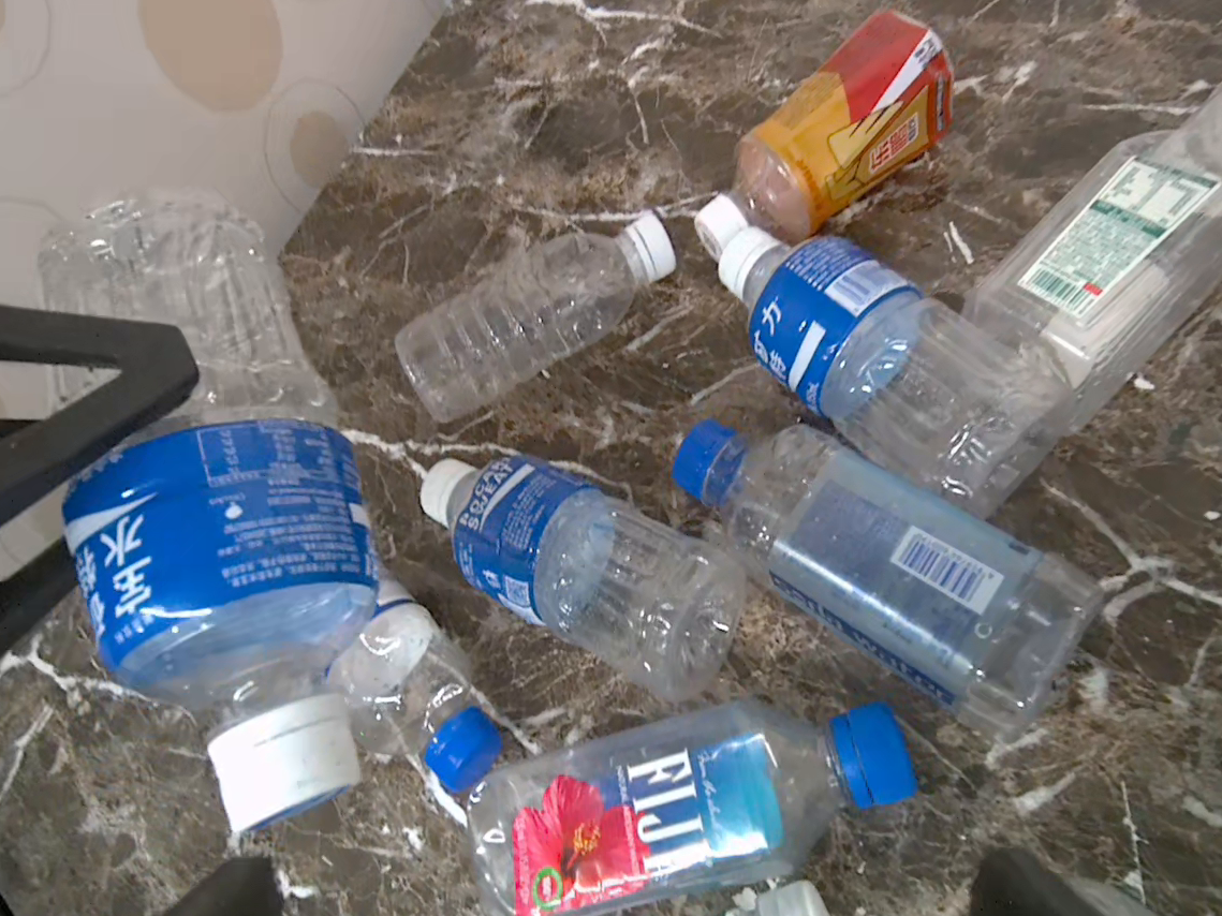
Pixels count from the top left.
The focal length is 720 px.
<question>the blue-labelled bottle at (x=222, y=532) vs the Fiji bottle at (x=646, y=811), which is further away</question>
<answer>It would be the Fiji bottle.</answer>
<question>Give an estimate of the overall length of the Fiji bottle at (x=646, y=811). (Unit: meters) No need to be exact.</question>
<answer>It's about 0.16 m long.</answer>
